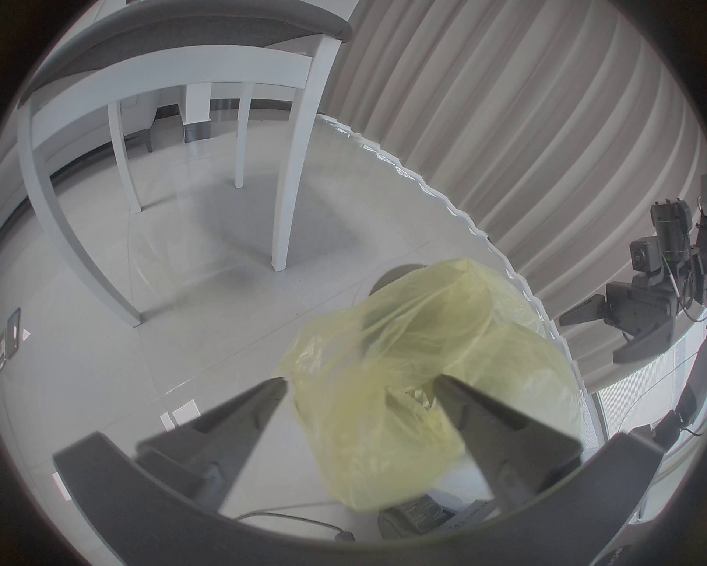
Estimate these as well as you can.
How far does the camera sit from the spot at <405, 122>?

I'd say 108.7 cm.

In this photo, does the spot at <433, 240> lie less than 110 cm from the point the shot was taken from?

yes

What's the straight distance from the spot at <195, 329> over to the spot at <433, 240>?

About 85.7 cm, straight-line.

